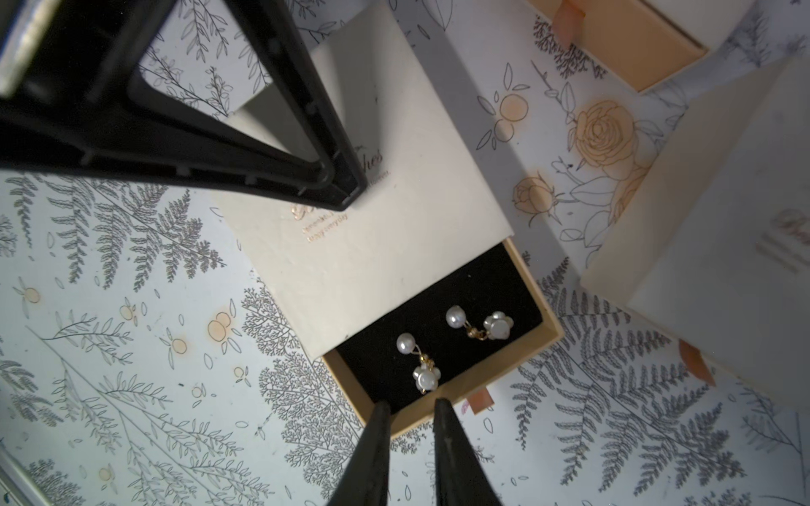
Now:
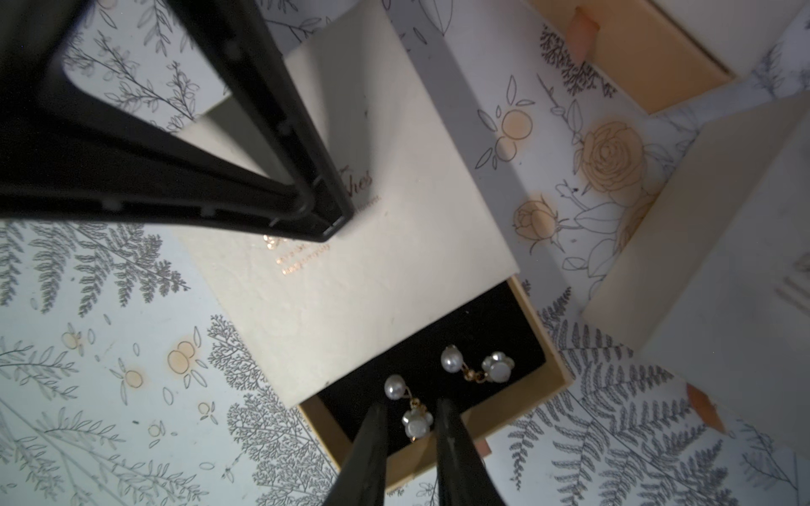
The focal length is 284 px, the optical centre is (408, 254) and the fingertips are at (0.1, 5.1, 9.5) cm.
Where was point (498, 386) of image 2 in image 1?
[498, 344]
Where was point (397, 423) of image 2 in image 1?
[409, 376]
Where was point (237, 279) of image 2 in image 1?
[269, 246]
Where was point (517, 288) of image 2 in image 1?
[513, 251]
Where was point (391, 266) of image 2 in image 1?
[400, 233]
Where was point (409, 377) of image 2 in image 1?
[418, 336]
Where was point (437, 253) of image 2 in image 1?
[439, 220]
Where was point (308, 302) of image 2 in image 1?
[329, 265]
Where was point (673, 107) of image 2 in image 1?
[659, 83]
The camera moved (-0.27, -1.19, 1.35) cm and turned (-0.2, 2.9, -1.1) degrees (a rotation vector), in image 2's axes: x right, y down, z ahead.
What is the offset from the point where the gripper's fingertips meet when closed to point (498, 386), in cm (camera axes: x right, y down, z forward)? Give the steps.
Match in image 1: (498, 344)
Lens distortion: small
Corrected for the turn = (498, 344) rotated by (0.2, -2.9, 1.1) degrees = (481, 343)
Parallax in y = 343 - 386 = -43 px
Pixels from centre = 343 - 254 = 89 px
Depth = (focal length * move down - pixels from centre * move ahead) / parallax = (284 * (-1.19) - 89 * 1.35) / (-43) = (-337.96 - 120.15) / (-43) = -458.11 / (-43) = 10.7 cm
Right of the camera ~ 3.4 cm
Down from the camera ~ 4.6 cm
From the fingertips = (right, down, depth) - fingertips = (3.4, 4.6, 10.7) - (0.1, 5.1, 9.5) = (3.3, -0.5, 1.2) cm
If I closed now, would that point be between the fingertips? maybe
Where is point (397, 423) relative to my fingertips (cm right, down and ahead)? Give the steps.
Match in image 1: (409, 376)
Lens distortion: small
Corrected for the turn = (409, 376) rotated by (0.2, -2.9, 1.1) degrees = (392, 375)
Parallax in y = 375 - 423 = -48 px
Pixels from centre = 375 - 254 = 121 px
Depth = (focal length * move down - pixels from centre * move ahead) / parallax = (284 * (-1.19) - 121 * 1.35) / (-48) = (-337.96 - 163.35) / (-48) = -501.31 / (-48) = 10.4 cm
Right of the camera ~ -0.4 cm
Down from the camera ~ 5.7 cm
From the fingertips = (right, down, depth) - fingertips = (-0.4, 5.7, 10.4) - (0.1, 5.1, 9.5) = (-0.5, 0.6, 0.9) cm
If I closed now, would that point be between the fingertips? maybe
